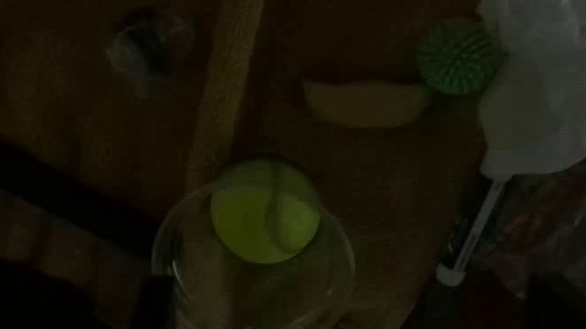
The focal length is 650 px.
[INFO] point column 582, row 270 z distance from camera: 37.4 cm
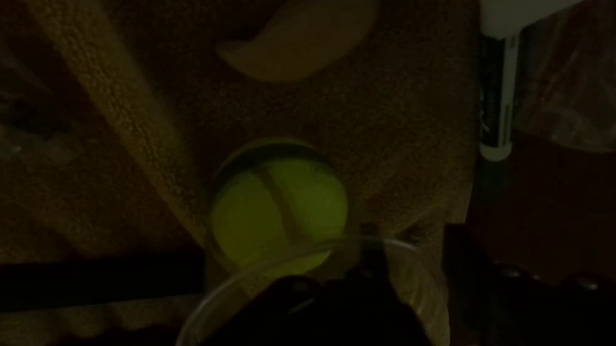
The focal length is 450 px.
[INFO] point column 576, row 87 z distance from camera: 20.0 cm
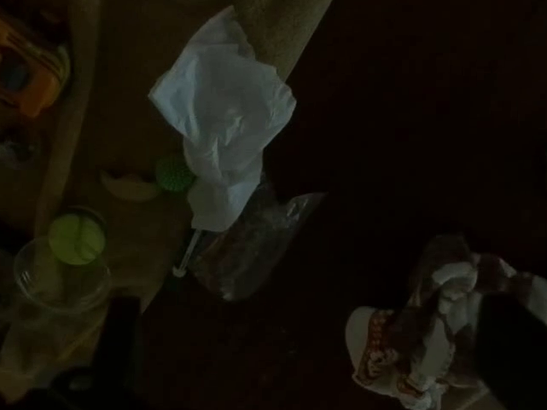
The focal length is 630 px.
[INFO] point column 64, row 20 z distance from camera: 55.2 cm
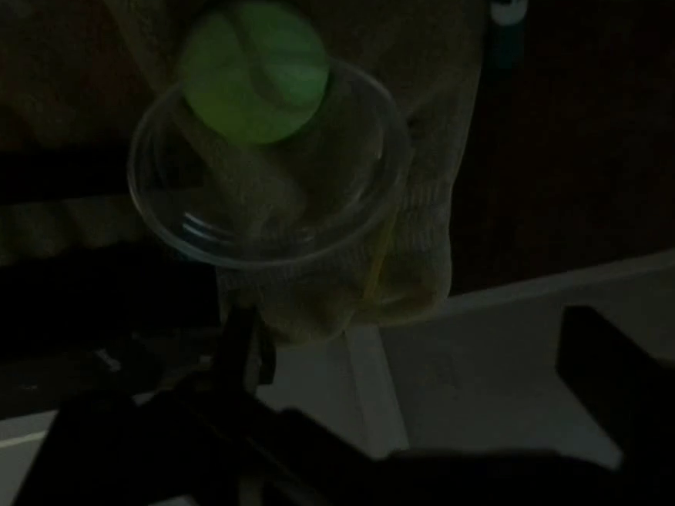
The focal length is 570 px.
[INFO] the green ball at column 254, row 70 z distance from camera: 21.2 cm
